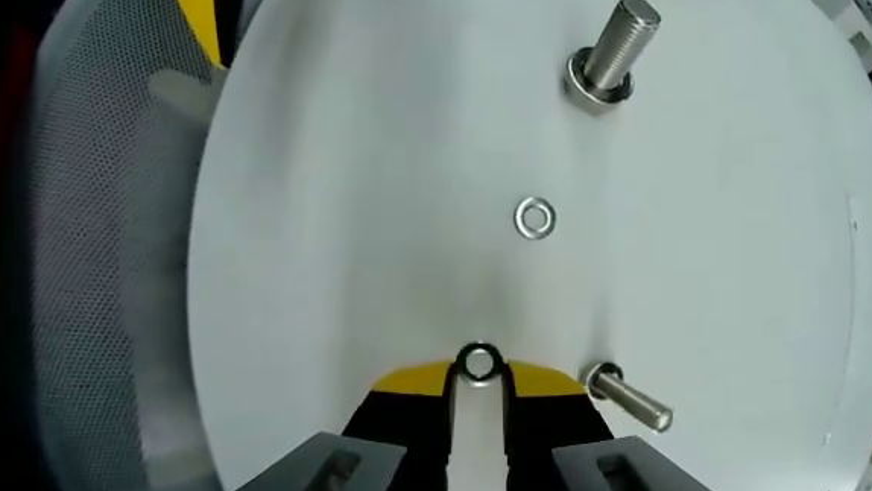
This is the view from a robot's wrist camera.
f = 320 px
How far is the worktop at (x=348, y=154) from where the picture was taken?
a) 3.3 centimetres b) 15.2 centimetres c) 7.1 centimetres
b) 15.2 centimetres
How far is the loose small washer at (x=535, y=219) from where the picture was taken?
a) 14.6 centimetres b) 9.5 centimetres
a) 14.6 centimetres
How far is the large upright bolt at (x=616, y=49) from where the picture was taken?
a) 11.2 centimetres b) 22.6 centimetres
a) 11.2 centimetres
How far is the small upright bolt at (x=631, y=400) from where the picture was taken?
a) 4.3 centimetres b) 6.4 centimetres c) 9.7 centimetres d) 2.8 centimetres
c) 9.7 centimetres
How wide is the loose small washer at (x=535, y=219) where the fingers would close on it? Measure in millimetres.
19 millimetres
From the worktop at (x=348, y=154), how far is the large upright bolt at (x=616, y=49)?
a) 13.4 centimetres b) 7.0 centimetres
a) 13.4 centimetres
